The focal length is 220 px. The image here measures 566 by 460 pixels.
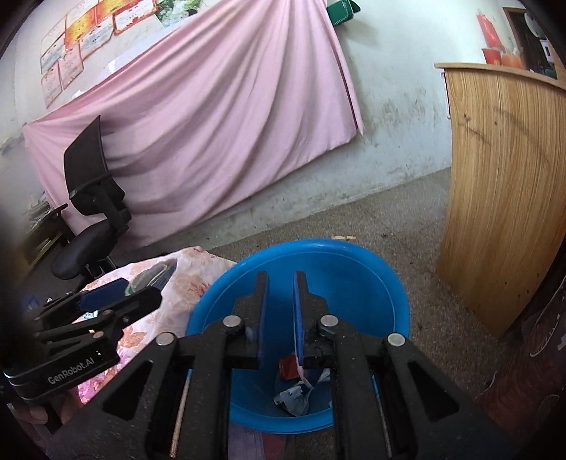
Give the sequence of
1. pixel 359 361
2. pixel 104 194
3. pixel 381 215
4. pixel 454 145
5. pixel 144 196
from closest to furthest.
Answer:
pixel 359 361 → pixel 454 145 → pixel 104 194 → pixel 144 196 → pixel 381 215

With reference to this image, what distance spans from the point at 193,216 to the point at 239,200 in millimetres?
248

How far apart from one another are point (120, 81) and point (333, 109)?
1055 mm

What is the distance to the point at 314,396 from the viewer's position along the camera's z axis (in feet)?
1.005

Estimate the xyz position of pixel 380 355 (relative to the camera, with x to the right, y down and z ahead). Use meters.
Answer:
(0.036, 0.047, 0.062)

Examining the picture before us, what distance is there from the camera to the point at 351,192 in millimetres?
1213

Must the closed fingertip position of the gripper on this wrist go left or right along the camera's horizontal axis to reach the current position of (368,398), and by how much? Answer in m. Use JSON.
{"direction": "right", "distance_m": 0.023}

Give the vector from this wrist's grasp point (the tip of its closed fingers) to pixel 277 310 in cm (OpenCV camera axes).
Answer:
(-0.3, 11.1, 22.8)

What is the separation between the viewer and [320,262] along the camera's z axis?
1.034 feet

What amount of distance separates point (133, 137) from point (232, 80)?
0.548 metres

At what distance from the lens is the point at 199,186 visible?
98.9 centimetres

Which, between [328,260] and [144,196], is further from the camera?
[144,196]

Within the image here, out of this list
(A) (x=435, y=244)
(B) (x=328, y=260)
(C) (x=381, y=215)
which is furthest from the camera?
(C) (x=381, y=215)

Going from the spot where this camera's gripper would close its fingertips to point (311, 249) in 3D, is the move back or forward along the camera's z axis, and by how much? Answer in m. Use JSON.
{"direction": "forward", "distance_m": 0.188}

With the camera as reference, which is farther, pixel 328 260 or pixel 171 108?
pixel 171 108

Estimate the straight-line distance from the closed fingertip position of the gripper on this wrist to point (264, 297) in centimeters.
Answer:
3.3

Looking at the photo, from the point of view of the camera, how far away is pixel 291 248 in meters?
0.328

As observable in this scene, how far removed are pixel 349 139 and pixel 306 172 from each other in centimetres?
28.4

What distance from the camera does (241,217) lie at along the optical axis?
1.176 meters

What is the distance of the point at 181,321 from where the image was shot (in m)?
0.239

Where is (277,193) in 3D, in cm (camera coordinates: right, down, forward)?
(-0.6, -17.0, 114.2)

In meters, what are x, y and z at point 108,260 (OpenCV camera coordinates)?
(-0.848, 0.178, 0.827)

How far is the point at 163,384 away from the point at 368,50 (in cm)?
135.7

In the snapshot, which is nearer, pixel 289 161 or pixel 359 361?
pixel 359 361

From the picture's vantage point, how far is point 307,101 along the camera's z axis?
868mm

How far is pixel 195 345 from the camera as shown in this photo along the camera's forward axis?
0.068 m

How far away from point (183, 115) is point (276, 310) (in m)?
0.894
